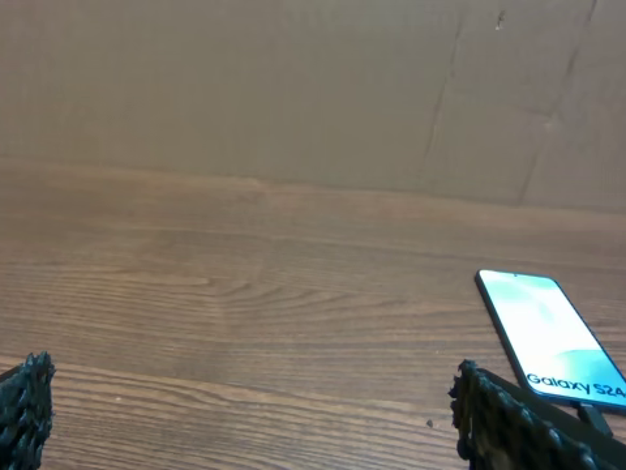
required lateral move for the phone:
right
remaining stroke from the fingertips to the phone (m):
0.17
